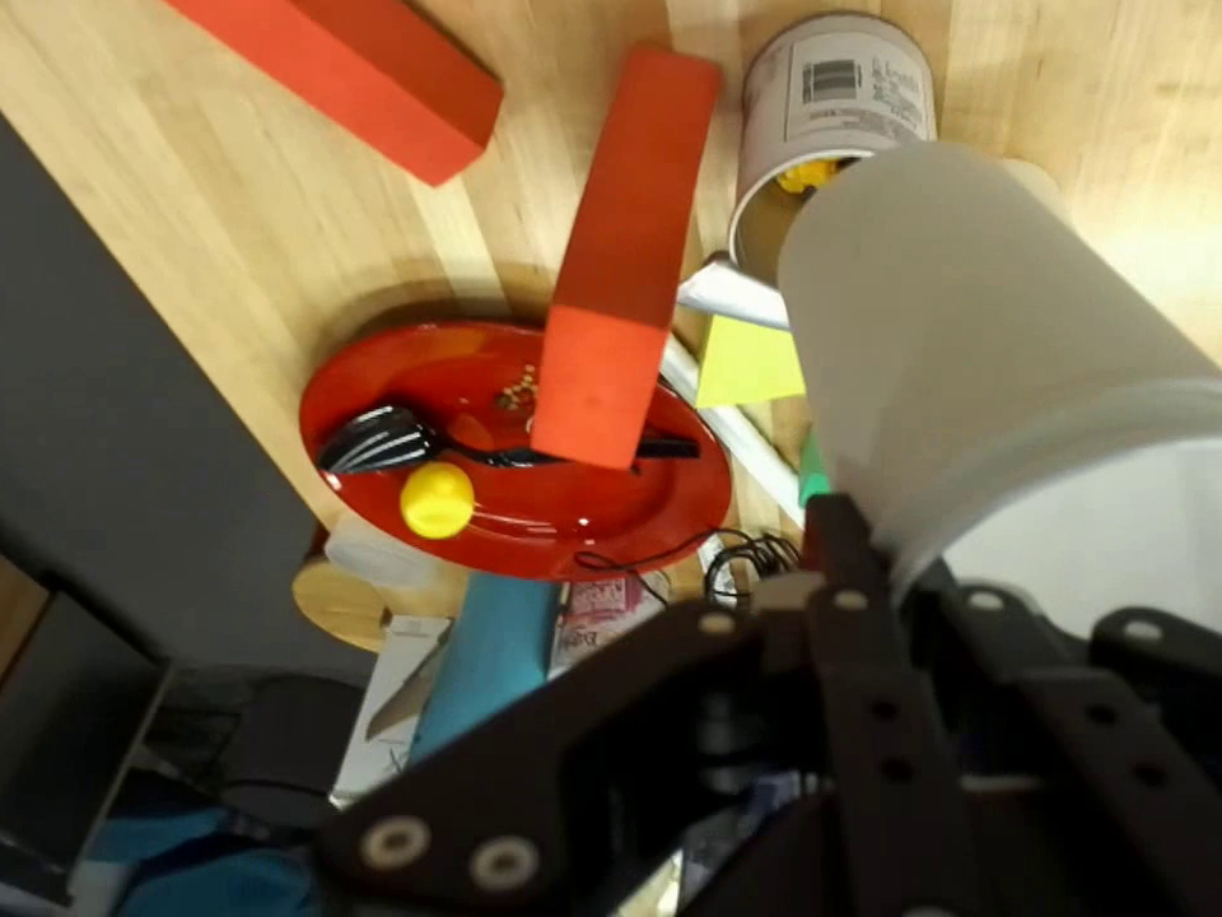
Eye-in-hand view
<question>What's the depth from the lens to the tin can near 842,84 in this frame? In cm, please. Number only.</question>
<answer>31.8</answer>
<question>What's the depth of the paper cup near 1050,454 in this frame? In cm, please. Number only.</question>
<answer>13.5</answer>
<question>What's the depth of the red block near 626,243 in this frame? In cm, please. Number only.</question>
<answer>29.4</answer>
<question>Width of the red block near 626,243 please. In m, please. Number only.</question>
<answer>0.035</answer>
